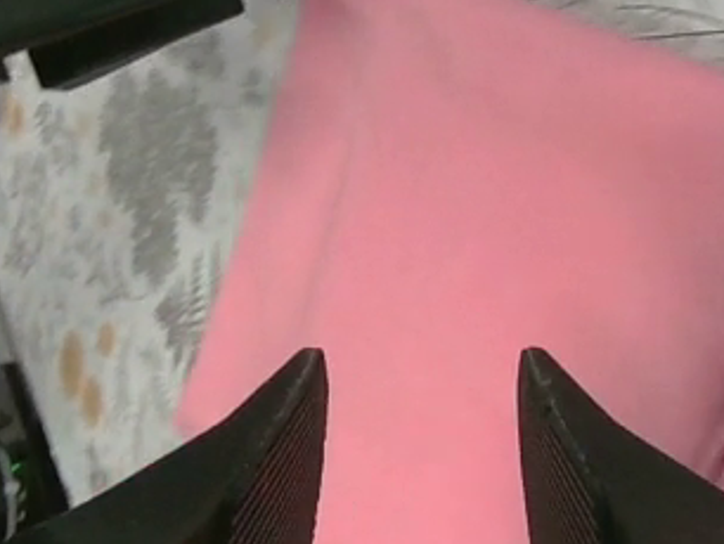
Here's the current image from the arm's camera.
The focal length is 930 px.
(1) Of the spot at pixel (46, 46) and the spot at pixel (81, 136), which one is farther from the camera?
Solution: spot at pixel (81, 136)
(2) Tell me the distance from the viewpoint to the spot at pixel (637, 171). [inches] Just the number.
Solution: 8.4
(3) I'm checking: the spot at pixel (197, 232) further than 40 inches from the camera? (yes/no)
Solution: no
